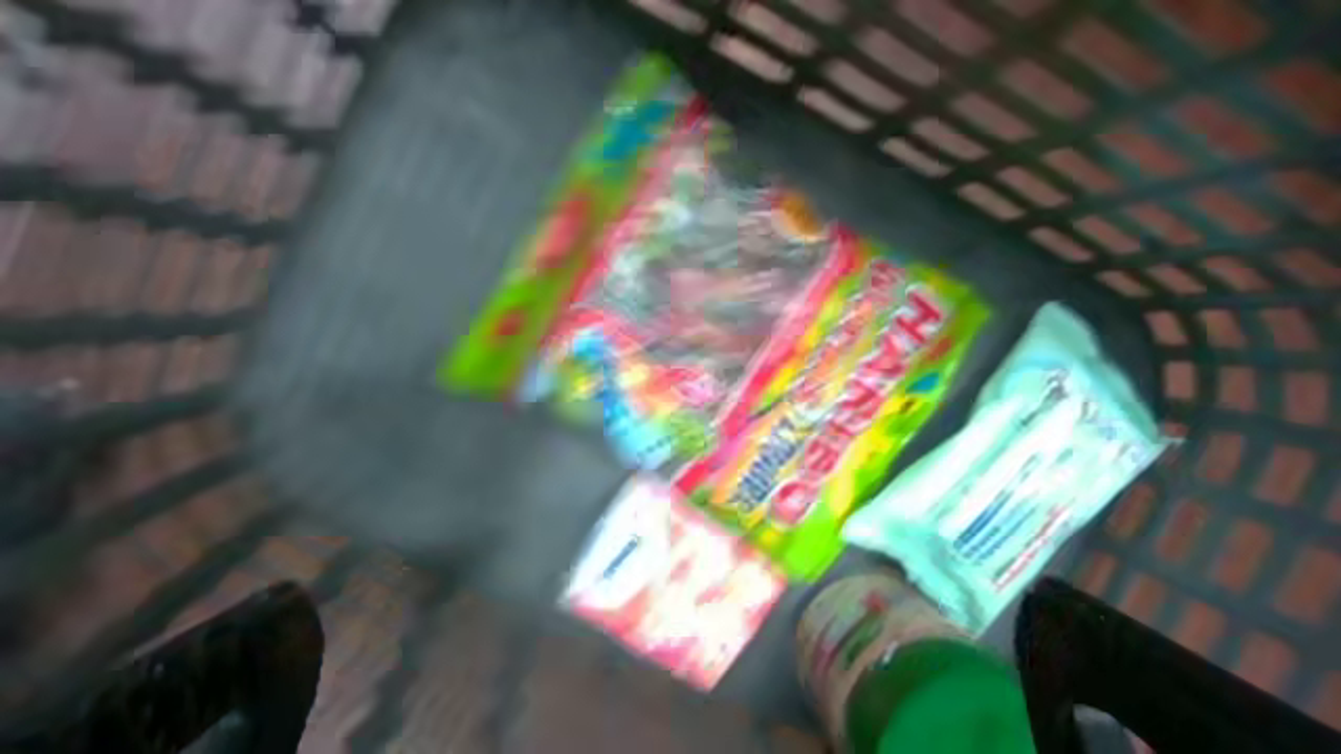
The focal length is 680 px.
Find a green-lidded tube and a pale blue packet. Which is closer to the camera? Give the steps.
Green-lidded tube: at (920, 681), depth ≈ 22.6 cm
Pale blue packet: at (1006, 461), depth ≈ 27.4 cm
Comparison: 22.6 < 27.4
Answer: green-lidded tube
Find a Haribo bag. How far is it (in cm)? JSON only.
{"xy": [841, 398], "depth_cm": 27.8}
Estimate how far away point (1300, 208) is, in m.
0.182
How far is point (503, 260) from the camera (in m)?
0.265
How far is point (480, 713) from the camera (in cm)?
21.8
